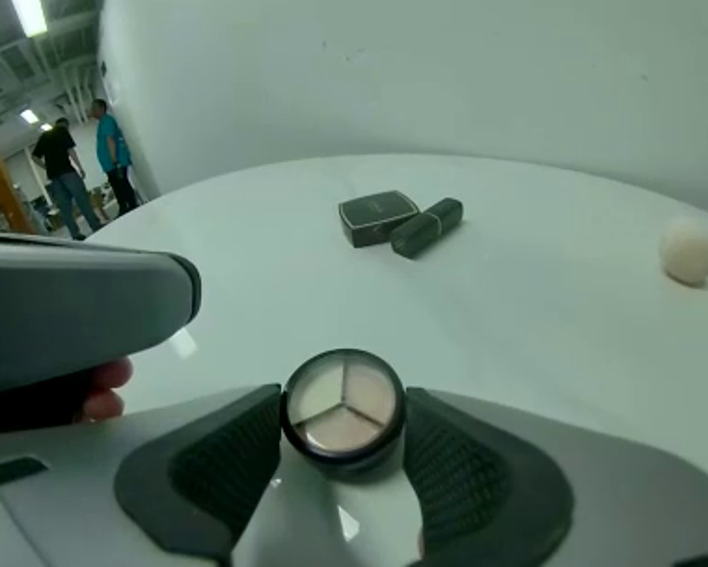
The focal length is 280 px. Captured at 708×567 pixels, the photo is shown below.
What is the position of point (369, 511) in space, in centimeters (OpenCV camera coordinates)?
(0.6, 8.8, 9.4)

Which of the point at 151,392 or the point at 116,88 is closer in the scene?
the point at 151,392

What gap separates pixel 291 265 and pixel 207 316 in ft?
0.262

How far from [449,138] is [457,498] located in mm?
460

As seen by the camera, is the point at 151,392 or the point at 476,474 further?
the point at 151,392

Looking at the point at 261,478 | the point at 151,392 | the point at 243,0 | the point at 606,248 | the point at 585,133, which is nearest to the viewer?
the point at 261,478

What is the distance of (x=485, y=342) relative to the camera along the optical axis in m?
0.149

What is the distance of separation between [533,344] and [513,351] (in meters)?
0.014

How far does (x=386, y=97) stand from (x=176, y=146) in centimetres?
142.8

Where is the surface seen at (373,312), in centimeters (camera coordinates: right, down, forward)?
(1.3, 1.9, 18.1)

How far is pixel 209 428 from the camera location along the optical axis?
2.55 inches

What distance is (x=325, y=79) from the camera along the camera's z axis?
19.01 inches

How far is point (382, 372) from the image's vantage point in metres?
0.107

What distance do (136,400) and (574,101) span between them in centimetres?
51.8

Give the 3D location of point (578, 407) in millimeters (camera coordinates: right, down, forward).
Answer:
(104, 60, 108)

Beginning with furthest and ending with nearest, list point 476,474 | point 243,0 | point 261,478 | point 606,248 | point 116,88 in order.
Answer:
point 116,88 > point 243,0 > point 606,248 > point 261,478 > point 476,474

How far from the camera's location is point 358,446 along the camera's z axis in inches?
3.73

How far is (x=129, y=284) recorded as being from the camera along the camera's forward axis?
0.061 meters

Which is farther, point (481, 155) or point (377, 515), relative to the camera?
point (481, 155)

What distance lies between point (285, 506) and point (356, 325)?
4.10 inches

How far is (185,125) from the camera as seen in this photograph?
1073 mm

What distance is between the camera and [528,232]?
219 mm

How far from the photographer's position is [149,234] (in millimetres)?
366
